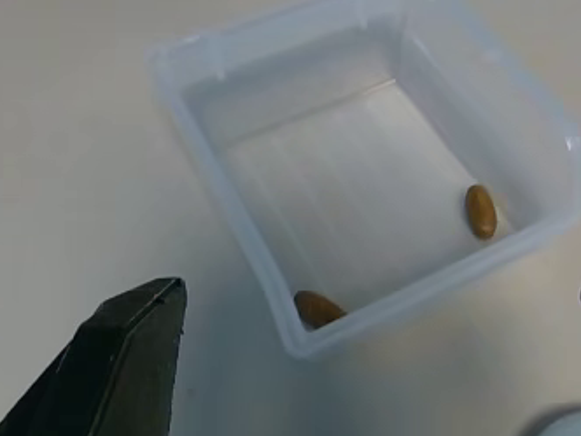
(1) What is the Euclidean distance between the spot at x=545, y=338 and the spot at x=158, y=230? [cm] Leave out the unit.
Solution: 14.0
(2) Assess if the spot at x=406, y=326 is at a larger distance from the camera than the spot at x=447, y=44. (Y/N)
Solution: N
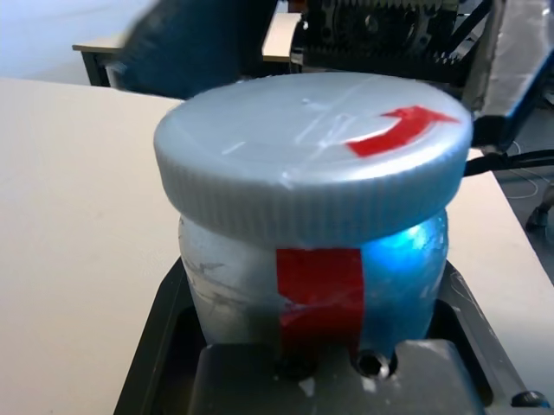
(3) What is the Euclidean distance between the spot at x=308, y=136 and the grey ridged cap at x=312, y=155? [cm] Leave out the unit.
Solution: 0.7
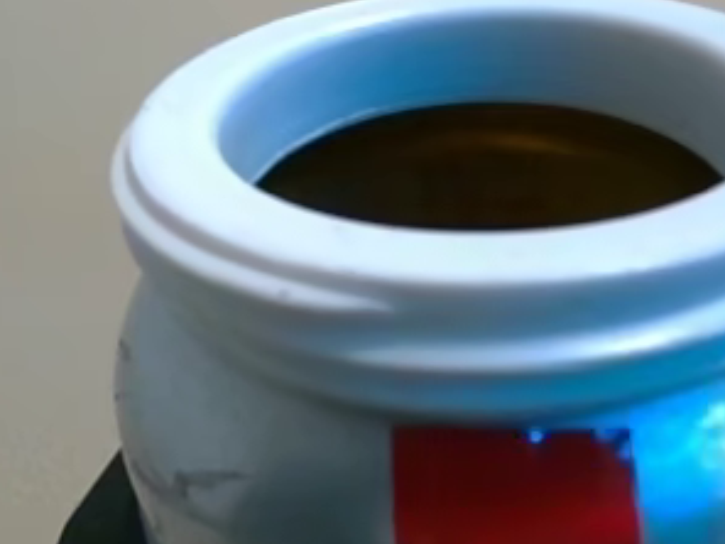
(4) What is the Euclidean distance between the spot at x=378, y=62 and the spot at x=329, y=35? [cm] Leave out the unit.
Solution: 0.5
